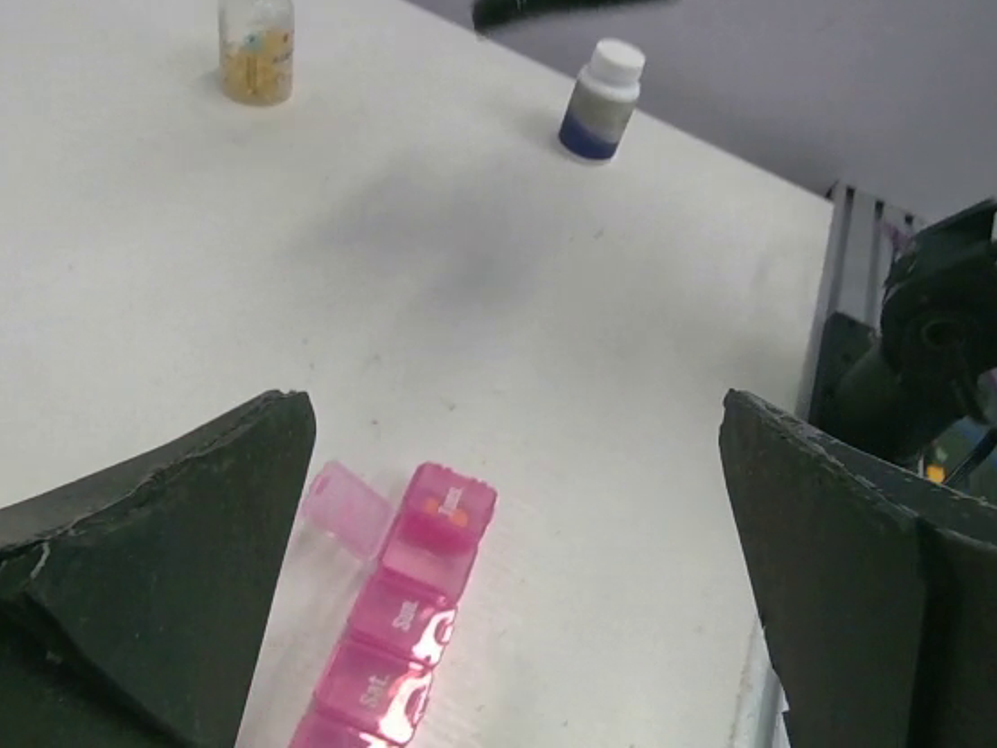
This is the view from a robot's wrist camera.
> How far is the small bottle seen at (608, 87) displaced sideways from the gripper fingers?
Right 6.8 cm.
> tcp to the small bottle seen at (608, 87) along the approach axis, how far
Approx. 39.3 cm.
